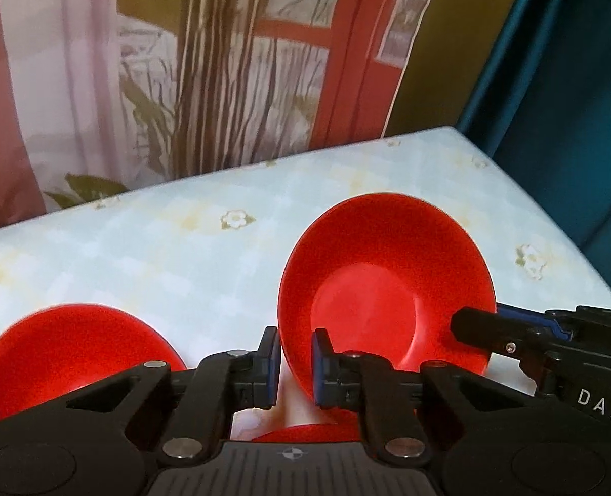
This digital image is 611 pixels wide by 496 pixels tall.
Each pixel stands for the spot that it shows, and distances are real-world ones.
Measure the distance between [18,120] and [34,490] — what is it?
31.4 centimetres

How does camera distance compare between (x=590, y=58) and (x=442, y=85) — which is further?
(x=442, y=85)

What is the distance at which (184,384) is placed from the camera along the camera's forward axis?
89 millimetres

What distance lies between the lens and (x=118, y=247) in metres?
0.25

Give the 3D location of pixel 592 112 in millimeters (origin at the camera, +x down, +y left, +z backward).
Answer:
(-156, -335, -324)

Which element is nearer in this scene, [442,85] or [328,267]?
[328,267]

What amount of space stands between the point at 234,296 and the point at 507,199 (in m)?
0.33

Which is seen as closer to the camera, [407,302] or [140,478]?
[140,478]

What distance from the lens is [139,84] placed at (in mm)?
272

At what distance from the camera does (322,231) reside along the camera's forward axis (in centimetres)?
19.1

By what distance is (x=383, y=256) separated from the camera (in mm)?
214

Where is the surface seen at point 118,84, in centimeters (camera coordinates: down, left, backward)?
(-13.5, 15.3, -26.3)

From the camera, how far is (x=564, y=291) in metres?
0.31

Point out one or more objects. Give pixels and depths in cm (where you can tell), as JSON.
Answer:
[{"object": "teal curtain", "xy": [605, 82]}, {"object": "large red bowl", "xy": [384, 294], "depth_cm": 21.4}]

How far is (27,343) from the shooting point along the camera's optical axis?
0.14 metres

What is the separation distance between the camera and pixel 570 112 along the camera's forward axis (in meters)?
0.36

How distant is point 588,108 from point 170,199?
462 mm

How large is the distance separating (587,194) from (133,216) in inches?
18.65
